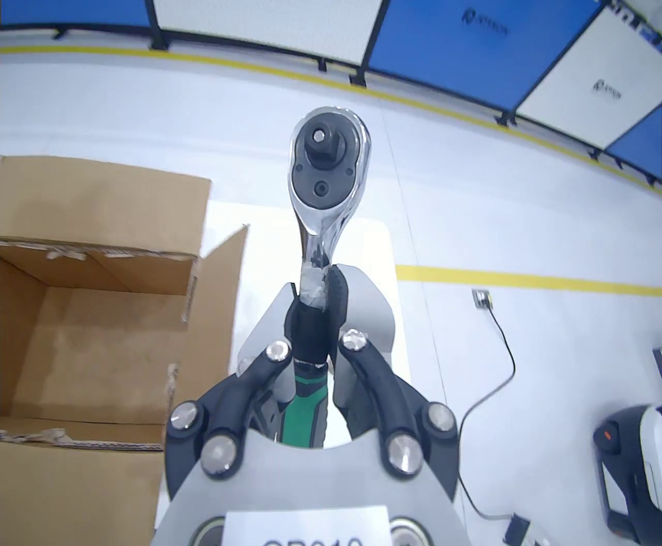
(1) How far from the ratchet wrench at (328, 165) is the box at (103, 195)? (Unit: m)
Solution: 0.38m.
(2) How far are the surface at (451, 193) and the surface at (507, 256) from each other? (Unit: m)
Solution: 0.54m.
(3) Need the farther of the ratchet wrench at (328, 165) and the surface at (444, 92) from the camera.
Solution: The surface at (444, 92).
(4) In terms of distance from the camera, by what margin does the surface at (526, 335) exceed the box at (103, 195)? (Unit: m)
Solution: 0.98m.
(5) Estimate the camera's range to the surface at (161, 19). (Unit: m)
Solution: 1.54m.
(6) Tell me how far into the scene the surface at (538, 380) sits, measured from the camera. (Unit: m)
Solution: 1.20m.
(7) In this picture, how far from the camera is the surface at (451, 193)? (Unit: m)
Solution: 1.65m.
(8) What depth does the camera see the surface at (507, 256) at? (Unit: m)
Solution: 1.52m.
